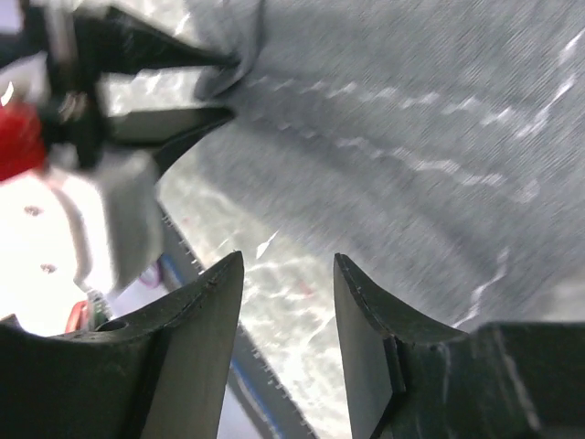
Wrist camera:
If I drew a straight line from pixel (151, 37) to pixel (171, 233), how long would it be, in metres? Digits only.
0.296
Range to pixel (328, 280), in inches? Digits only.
10.2
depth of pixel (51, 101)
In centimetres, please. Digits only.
13.7
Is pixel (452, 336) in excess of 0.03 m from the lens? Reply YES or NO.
YES
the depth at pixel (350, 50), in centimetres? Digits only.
18.7
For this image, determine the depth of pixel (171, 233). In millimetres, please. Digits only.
426
